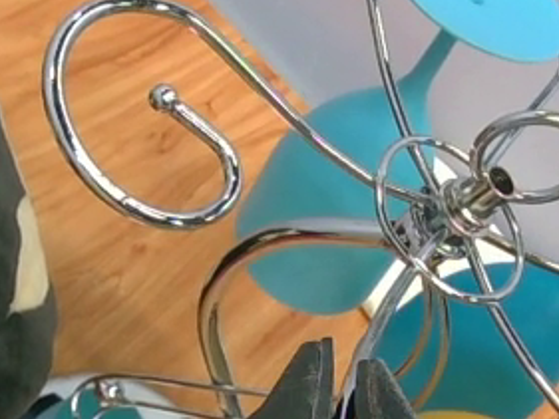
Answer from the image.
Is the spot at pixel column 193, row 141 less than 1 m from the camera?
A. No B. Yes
B. Yes
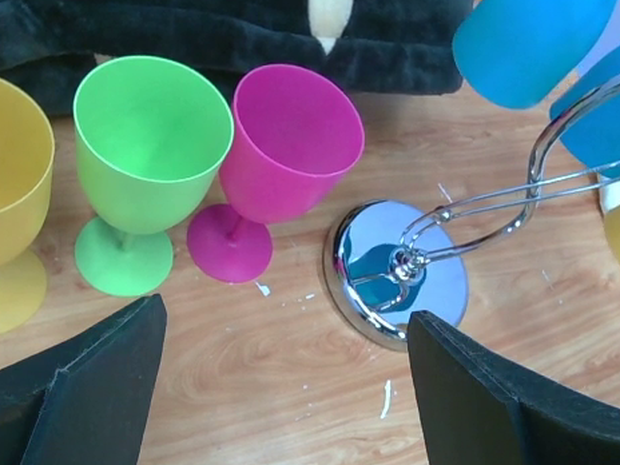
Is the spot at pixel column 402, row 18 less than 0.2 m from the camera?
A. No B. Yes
A. No
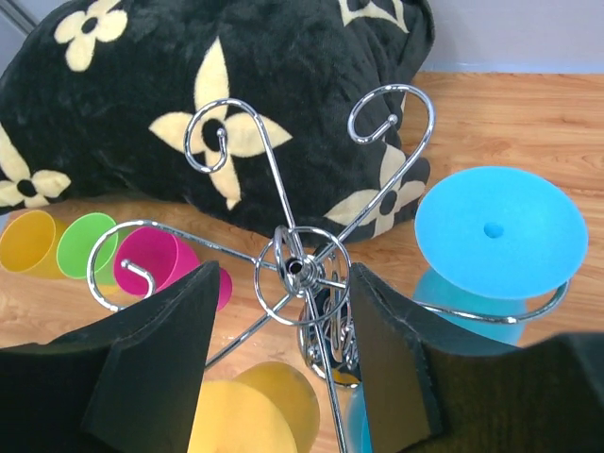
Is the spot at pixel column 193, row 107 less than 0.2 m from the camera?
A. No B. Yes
A. No
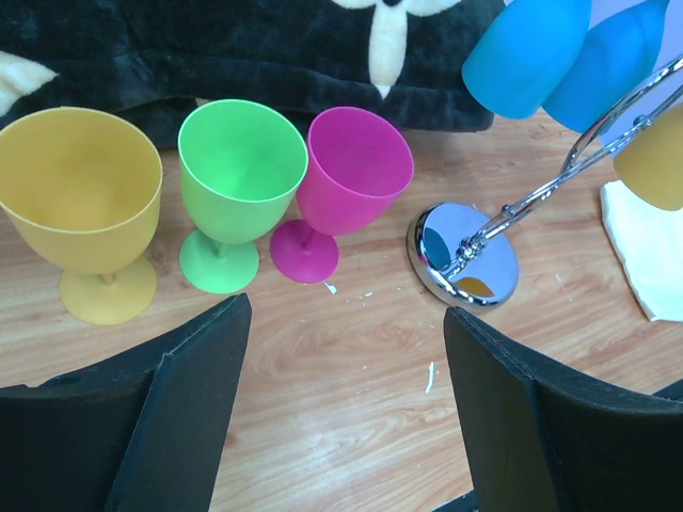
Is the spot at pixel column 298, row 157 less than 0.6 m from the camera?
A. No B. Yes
B. Yes
